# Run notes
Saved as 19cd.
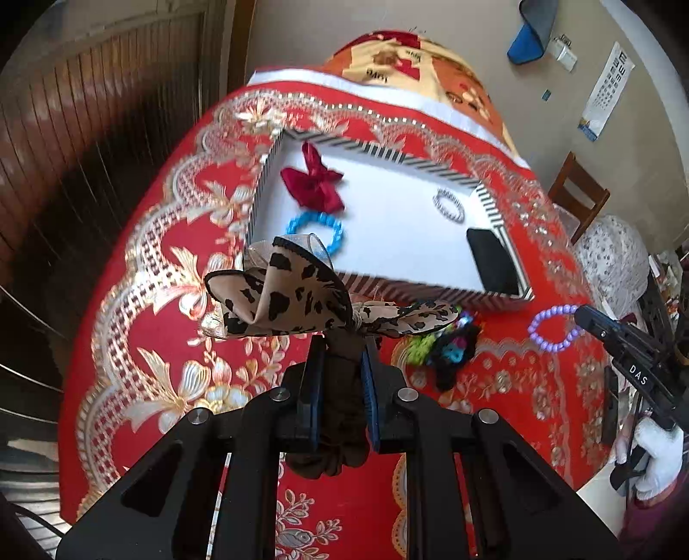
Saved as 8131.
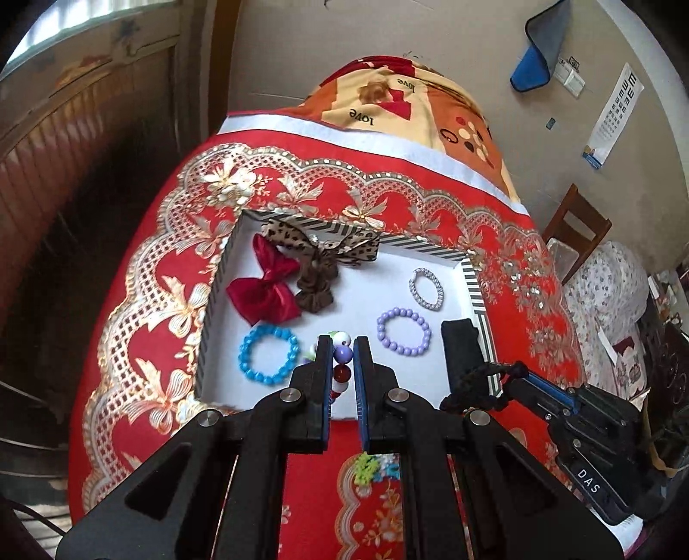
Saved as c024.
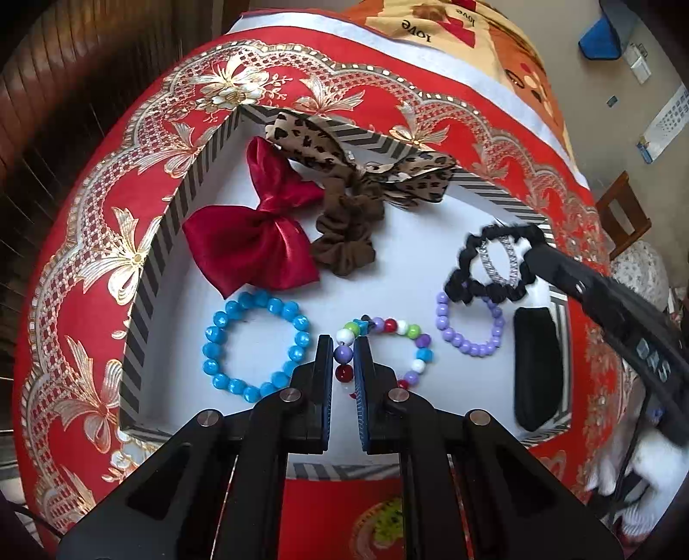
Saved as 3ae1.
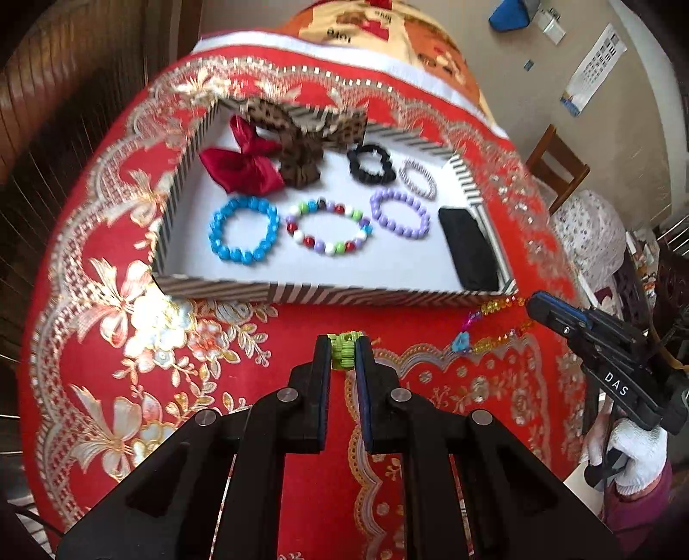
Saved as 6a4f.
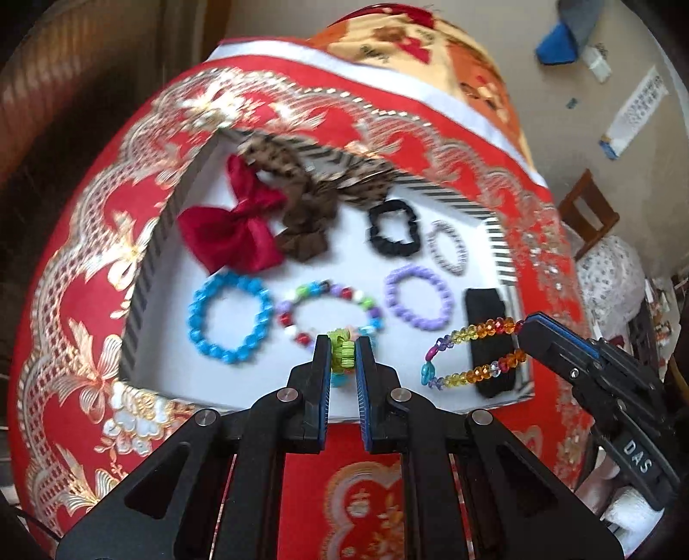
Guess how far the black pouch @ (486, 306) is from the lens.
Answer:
0.229m
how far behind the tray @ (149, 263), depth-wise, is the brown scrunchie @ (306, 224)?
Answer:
0.061m
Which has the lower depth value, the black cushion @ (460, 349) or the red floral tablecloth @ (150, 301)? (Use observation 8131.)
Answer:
The red floral tablecloth
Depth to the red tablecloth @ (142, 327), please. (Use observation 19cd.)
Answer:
0.179m
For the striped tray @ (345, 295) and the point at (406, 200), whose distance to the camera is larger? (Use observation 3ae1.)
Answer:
The point at (406, 200)
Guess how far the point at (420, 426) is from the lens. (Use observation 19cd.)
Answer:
0.063m
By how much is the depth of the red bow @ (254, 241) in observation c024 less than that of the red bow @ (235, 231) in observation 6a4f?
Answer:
0.037m
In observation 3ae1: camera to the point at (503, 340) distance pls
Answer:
0.259m
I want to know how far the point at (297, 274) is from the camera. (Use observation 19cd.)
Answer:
0.083m
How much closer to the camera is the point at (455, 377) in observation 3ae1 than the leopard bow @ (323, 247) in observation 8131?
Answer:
0.100m
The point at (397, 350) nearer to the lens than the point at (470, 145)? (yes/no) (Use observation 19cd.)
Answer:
Yes
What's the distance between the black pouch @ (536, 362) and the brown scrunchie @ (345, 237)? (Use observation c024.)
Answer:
0.187m
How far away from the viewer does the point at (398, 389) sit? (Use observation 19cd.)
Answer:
0.082m
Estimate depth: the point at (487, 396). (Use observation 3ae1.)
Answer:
0.221m
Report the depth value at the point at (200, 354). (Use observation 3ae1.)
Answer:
0.159m
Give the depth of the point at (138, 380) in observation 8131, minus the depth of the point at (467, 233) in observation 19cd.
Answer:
-0.131m
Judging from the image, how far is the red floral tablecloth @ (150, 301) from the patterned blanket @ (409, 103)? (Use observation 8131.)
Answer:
0.602m
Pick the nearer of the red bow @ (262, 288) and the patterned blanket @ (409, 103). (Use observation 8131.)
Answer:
The red bow
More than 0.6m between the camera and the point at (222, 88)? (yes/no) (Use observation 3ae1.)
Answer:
No
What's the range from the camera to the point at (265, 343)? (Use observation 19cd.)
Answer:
0.204m
